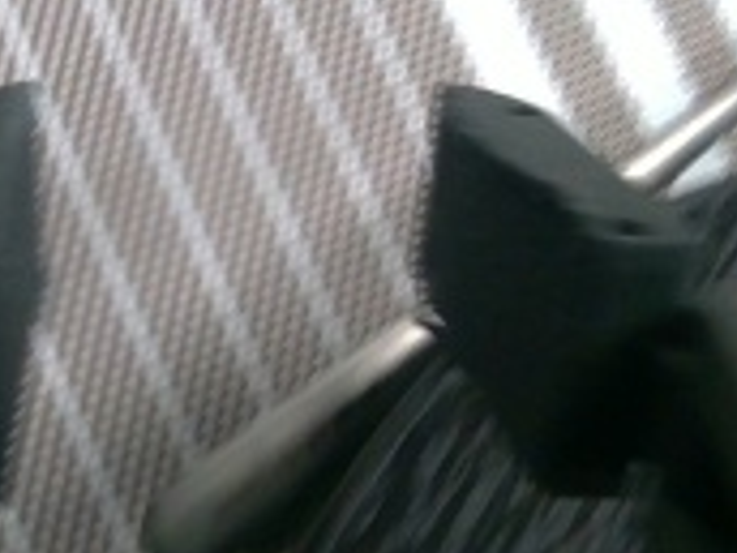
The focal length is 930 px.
Estimate the distance between the camera and pixel <653, 165>.
[A] 23.3 cm
[B] 15.2 cm
Answer: [B] 15.2 cm
How much farther than pixel <237, 409> is pixel <606, 6> from the camera?
[A] 2.8 cm
[B] 1.5 cm
Answer: [A] 2.8 cm
What depth does the camera see pixel <726, 122> at?
[A] 9.5 cm
[B] 26.4 cm
[C] 15.8 cm
Answer: [C] 15.8 cm
From the camera's point of view, is pixel <533, 23> more than 32 cm away?
[A] No
[B] Yes
Answer: [A] No
What is the depth value of pixel <379, 546>?
[A] 5.3 cm
[B] 1.2 cm
[C] 2.5 cm
[D] 11.3 cm
Answer: [D] 11.3 cm
From the camera, how far is pixel <87, 130>?
[A] 12.4 cm
[B] 21.6 cm
Answer: [A] 12.4 cm
